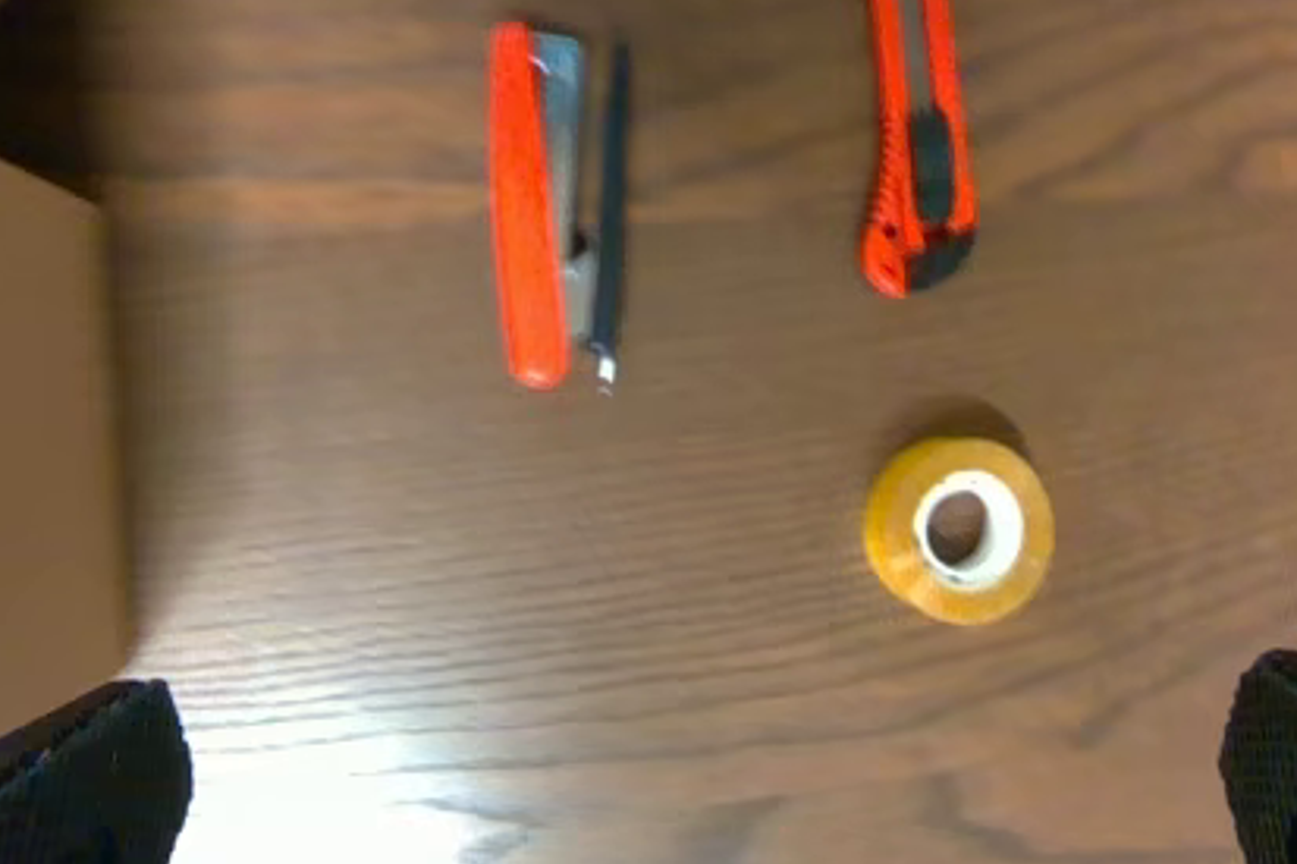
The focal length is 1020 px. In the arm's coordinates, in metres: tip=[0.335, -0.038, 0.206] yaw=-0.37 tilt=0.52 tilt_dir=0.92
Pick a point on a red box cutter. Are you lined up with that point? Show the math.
Red box cutter: pixel (912, 246)
Spot straight below the gripper: (561, 548)
Error right in the picture ≈ 0.107 m
Error up in the picture ≈ 0.093 m
Picture right, in the arm's axes = (cos(yaw), sin(yaw)) = (cos(-0.37), sin(-0.37)) = (0.932, -0.362)
Picture up, in the arm's axes = (-sin(yaw), cos(yaw)) = (0.362, 0.932)
Move = error right × picture right + error up × picture up = 0.107 × (0.932, -0.362) + 0.093 × (0.362, 0.932) = (0.133, 0.048) m
Goal = tip + move = (0.335, -0.038) + (0.133, 0.048) = (0.468, 0.010) m
Distance to move = √(0.133² + 0.048²) = 0.141 m
Lined up (within 0.02 m)? 0.141 ≥ 0.02, so no
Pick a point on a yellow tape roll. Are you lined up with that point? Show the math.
Yellow tape roll: pixel (968, 592)
Spot straight below the gripper: (561, 548)
Error right in the picture ≈ 0.122 m
Error up in the picture ≈ -0.013 m
Picture right, in the arm's axes = (cos(yaw), sin(yaw)) = (cos(-0.37), sin(-0.37)) = (0.932, -0.362)
Picture up, in the arm's axes = (-sin(yaw), cos(yaw)) = (0.362, 0.932)
Move = error right × picture right + error up × picture up = 0.122 × (0.932, -0.362) + (-0.013) × (0.362, 0.932) = (0.109, -0.056) m
Goal = tip + move = (0.335, -0.038) + (0.109, -0.056) = (0.444, -0.094) m
Distance to move = √(0.109² + (-0.056)²) = 0.123 m
Lined up (within 0.02 m)? 0.123 ≥ 0.02, so no
